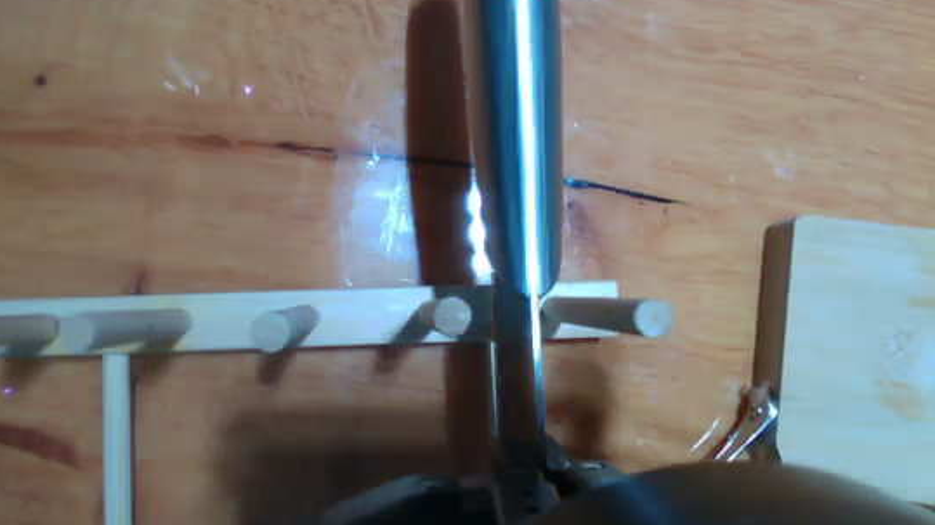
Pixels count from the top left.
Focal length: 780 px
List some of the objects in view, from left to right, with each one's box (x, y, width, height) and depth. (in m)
shiny metal object: [711, 385, 68, 78], 0.306 m
wooden block: [755, 217, 180, 287], 0.292 m

